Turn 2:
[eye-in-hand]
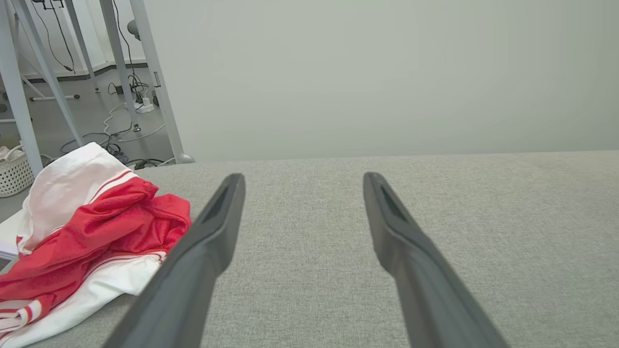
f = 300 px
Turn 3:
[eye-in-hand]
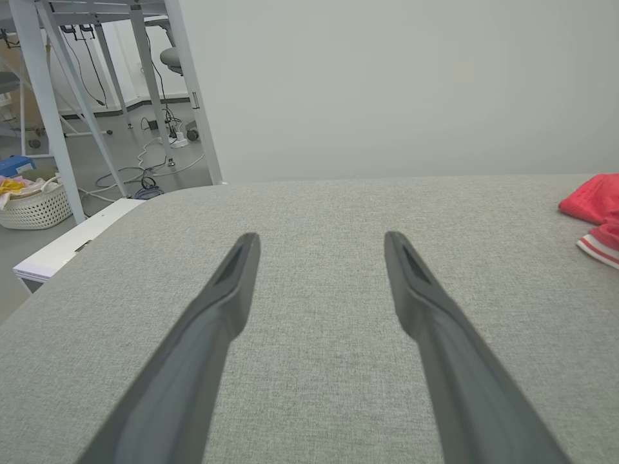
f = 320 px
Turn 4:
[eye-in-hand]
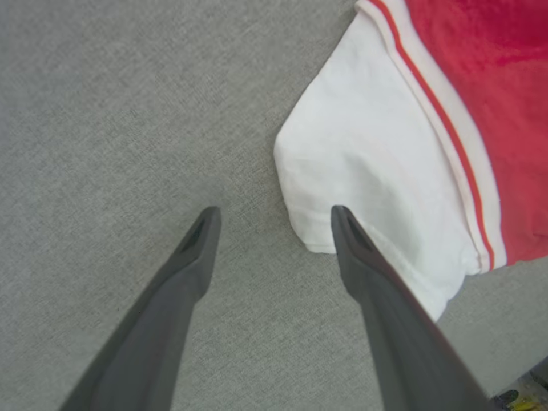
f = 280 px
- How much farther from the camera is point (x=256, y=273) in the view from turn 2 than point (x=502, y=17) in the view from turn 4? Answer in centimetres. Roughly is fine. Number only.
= 15
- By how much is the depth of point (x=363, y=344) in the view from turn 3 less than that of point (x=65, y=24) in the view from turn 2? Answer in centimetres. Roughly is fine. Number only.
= 185
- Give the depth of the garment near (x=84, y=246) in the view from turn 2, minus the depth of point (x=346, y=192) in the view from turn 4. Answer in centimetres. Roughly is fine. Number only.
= 9
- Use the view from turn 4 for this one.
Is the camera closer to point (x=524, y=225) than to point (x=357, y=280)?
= no
